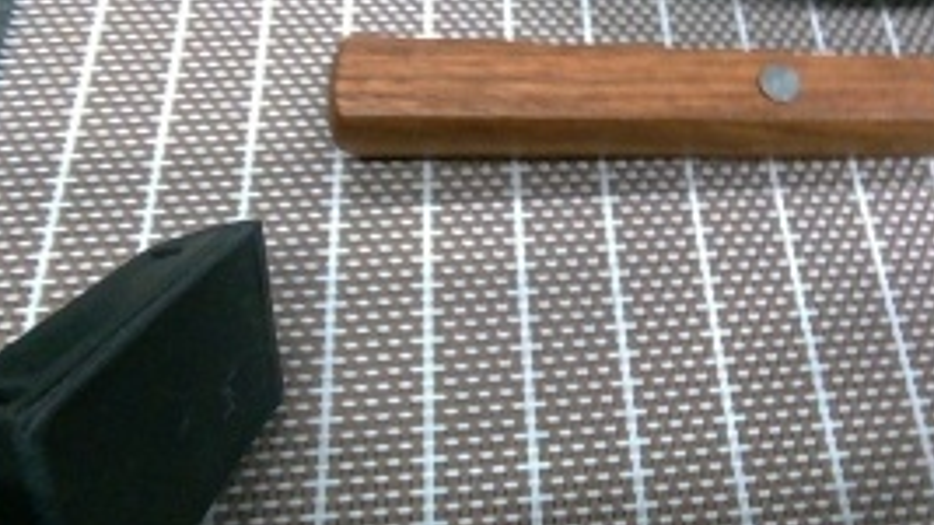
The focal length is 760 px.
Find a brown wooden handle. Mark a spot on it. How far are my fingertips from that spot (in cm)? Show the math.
Where the fingertips would meet: at (642, 278), depth ≈ 11.4 cm
Brown wooden handle: at (439, 96), depth ≈ 10.3 cm
Ahead = object depth - fingertip depth = 10.3 - 11.4 = -1.1 cm
Right of the fingertips ≈ -2.8 cm
Down from the fingertips ≈ -2.5 cm
Straight-line distance = sqrt(ahead^2 + right^2 + down^2) = sqrt((-1.1)^2 + (-2.8)^2 + (-2.5)^2) = 3.9 cm
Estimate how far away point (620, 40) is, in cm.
12.3
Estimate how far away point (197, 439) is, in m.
0.069
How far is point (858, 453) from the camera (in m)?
0.098
